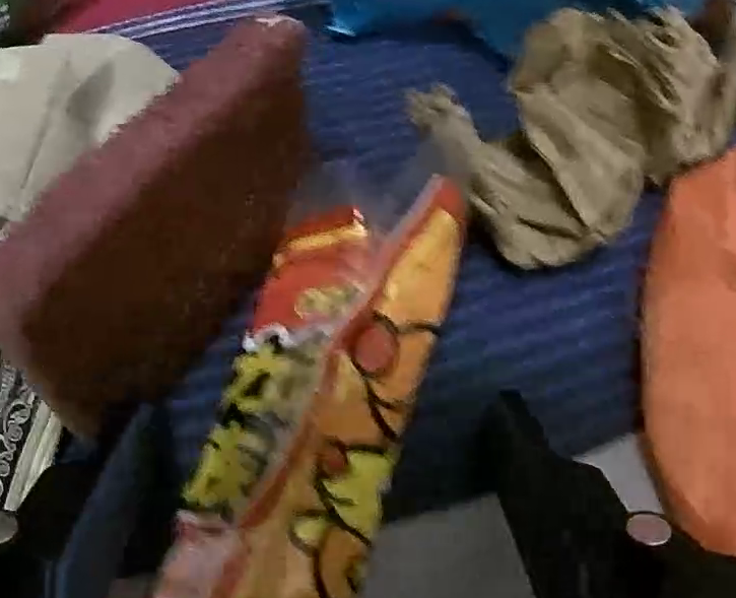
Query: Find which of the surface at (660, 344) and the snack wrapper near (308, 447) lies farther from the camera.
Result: the surface at (660, 344)
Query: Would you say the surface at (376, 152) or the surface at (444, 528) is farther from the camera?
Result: the surface at (376, 152)
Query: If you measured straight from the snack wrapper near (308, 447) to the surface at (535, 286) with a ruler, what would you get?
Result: approximately 7.2 cm
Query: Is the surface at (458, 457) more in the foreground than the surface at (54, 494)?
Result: nope
